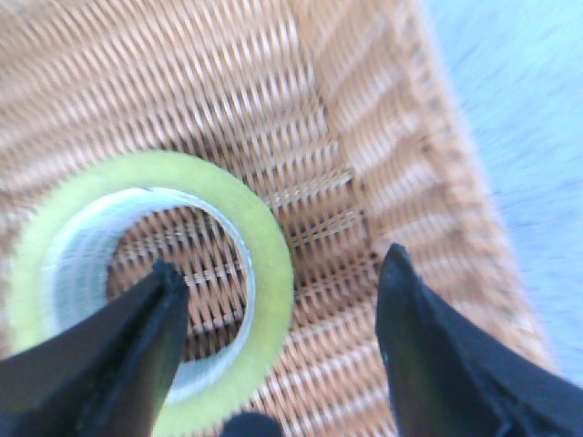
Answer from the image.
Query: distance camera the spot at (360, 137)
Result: 8.6 inches
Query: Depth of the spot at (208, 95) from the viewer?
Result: 9.4 inches
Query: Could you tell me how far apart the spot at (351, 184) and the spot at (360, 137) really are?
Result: 1.1 inches
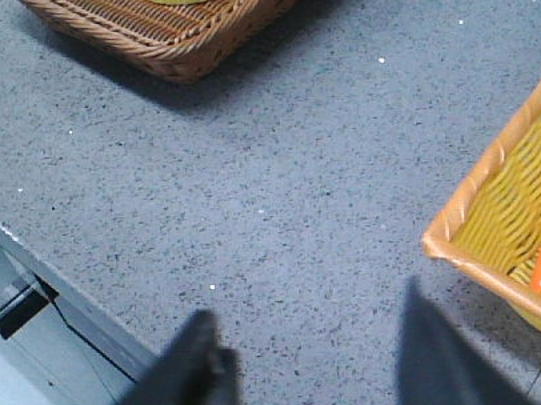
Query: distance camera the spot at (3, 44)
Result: 22.7 inches
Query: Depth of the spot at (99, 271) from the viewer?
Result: 16.3 inches
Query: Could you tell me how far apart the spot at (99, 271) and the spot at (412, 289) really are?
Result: 7.5 inches
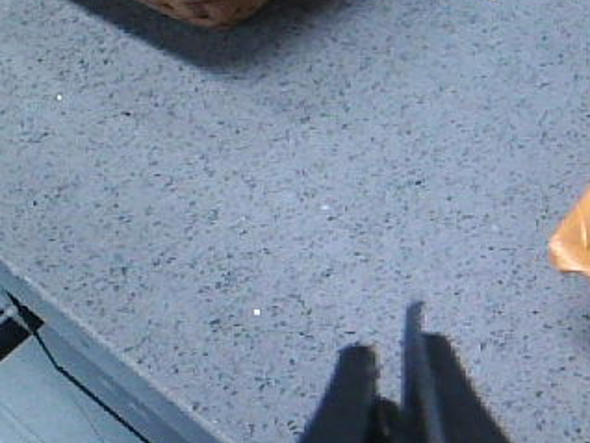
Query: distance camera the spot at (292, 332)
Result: 15.4 inches
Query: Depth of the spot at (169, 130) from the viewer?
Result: 18.7 inches
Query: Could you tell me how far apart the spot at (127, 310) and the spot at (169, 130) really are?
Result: 4.2 inches
